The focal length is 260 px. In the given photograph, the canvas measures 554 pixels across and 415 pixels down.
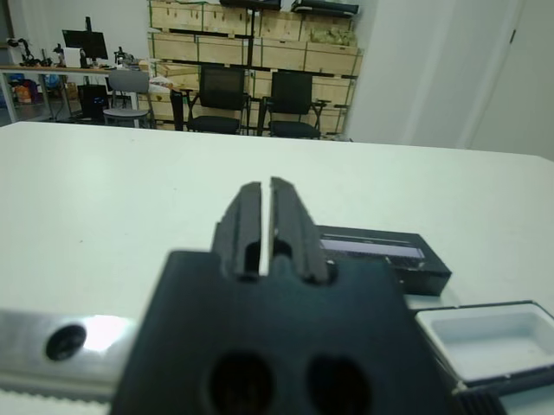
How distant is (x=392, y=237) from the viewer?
225mm

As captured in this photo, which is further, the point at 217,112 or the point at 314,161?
the point at 217,112

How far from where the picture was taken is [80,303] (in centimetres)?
17.2

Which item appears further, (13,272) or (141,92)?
(141,92)

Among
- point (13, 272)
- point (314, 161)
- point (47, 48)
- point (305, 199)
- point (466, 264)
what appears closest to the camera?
point (13, 272)

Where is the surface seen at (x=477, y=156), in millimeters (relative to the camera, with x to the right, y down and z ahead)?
(530, -128, 622)

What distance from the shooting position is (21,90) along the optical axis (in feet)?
11.904

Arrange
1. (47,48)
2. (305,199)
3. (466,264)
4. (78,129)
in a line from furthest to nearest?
(47,48), (78,129), (305,199), (466,264)

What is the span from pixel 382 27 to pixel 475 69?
40.03 inches

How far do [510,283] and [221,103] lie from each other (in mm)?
2596

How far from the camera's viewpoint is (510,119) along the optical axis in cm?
231.6

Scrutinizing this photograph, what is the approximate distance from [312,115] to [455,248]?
274.9 centimetres

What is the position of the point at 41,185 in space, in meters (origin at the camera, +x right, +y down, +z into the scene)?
(-0.278, -0.029, 0.319)

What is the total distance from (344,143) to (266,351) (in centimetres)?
64.7

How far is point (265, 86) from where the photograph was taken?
2628mm

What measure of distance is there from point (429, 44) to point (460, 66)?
14.83 inches

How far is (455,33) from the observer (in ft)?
7.656

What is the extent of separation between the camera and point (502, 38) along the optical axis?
2.325m

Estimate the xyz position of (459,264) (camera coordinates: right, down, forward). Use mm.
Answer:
(187, 53, 241)

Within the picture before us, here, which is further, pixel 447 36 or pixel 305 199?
pixel 447 36

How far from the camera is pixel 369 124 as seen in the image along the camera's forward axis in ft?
8.954

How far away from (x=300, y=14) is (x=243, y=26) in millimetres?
618

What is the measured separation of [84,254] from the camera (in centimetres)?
21.5
